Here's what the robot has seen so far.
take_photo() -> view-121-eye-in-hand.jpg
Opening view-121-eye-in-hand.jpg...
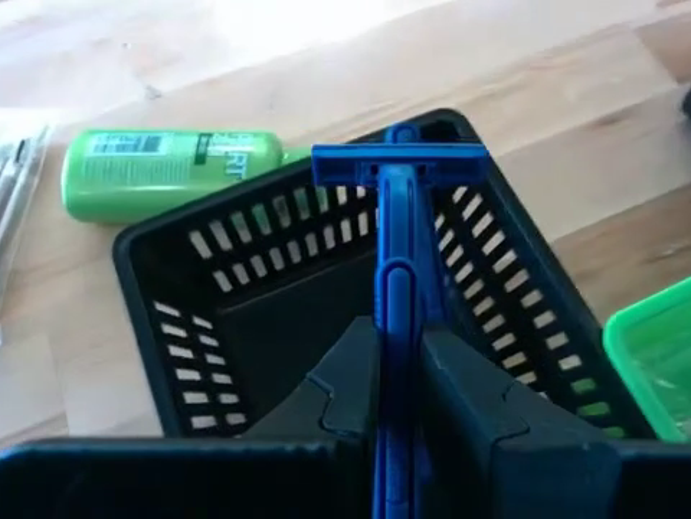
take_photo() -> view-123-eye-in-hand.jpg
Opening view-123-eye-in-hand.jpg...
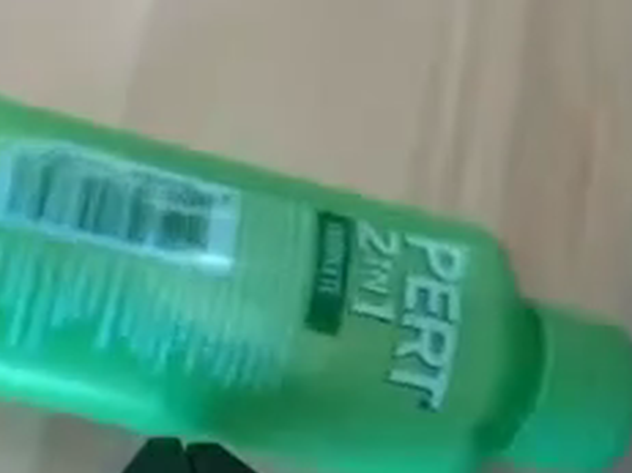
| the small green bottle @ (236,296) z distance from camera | 4 in. |
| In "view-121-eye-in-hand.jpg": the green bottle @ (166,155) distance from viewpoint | 7 in. |
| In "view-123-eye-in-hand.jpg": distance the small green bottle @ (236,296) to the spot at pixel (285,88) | 2 in. |
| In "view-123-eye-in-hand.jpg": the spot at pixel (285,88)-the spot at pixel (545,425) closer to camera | The spot at pixel (545,425). |
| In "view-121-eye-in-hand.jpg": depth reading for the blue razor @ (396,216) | 4 in. |
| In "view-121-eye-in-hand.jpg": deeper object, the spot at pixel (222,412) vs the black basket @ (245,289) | The black basket @ (245,289). |
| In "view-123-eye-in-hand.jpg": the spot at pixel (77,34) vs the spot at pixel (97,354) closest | The spot at pixel (97,354). |
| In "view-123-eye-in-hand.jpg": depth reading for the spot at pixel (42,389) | 4 in. |
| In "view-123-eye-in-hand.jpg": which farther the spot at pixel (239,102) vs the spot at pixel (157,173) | The spot at pixel (239,102). |
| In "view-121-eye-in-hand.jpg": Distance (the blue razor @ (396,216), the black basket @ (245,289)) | 3 in. |
